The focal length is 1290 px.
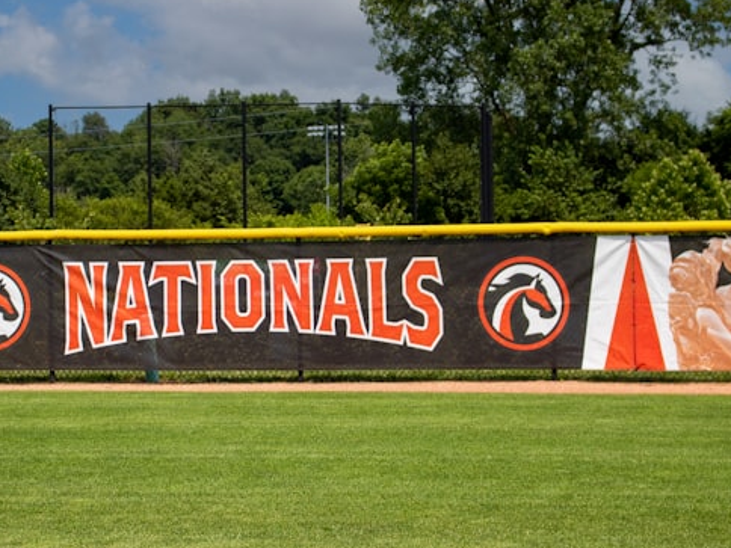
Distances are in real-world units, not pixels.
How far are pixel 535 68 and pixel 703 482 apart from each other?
3977cm

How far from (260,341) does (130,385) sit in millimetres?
1791

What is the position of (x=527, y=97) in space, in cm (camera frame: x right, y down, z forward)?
(593, -648, 4821)

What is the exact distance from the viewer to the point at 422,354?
16.7 m

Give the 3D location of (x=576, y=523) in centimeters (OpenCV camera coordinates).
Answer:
(122, 145, 758)

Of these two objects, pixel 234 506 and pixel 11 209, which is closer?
pixel 234 506

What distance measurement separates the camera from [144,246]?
674 inches

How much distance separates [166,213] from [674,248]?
36122 millimetres

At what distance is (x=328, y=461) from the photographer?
32.4 ft

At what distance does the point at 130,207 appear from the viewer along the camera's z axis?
55.3m

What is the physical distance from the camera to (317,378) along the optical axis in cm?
1700

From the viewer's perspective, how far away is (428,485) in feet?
28.9

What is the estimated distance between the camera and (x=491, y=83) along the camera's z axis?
49581mm

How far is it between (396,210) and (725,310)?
27.0 metres

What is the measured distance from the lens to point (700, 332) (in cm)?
1645

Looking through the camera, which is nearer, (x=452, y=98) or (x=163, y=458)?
(x=163, y=458)

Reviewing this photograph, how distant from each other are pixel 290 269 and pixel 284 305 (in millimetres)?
484

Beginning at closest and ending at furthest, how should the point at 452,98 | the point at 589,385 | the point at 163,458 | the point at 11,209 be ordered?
the point at 163,458 → the point at 589,385 → the point at 452,98 → the point at 11,209

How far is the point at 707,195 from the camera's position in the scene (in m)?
45.2

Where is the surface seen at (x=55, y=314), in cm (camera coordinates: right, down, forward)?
(-414, 54, 1696)

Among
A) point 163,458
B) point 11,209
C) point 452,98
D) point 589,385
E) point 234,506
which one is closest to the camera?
point 234,506

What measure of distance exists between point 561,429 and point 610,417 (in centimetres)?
115

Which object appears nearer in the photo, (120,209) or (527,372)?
(527,372)
